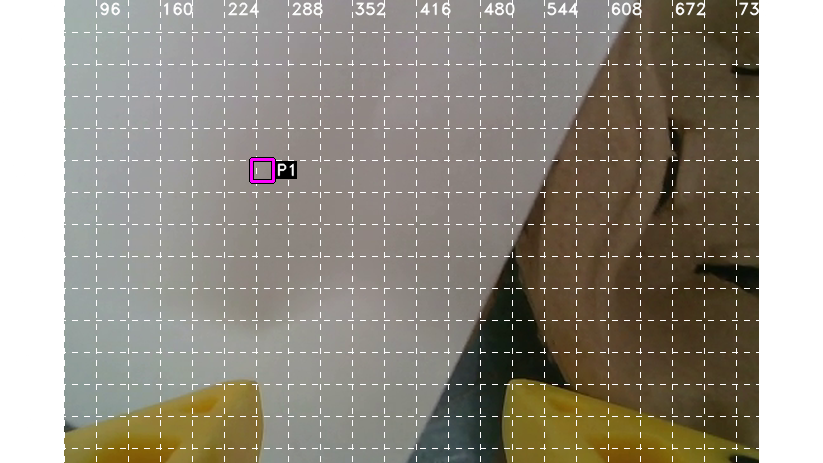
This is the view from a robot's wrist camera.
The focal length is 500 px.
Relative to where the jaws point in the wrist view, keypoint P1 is 3 cm up.
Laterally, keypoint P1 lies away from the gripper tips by 3 cm left.
